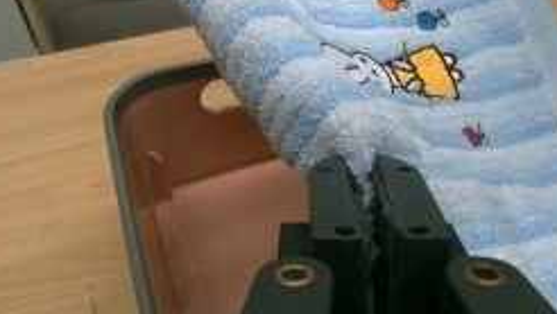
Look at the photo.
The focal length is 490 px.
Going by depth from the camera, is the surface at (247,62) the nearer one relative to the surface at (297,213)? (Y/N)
Y
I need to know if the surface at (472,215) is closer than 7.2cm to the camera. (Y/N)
N
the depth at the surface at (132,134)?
28.2cm
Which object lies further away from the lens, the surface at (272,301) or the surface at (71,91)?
The surface at (71,91)
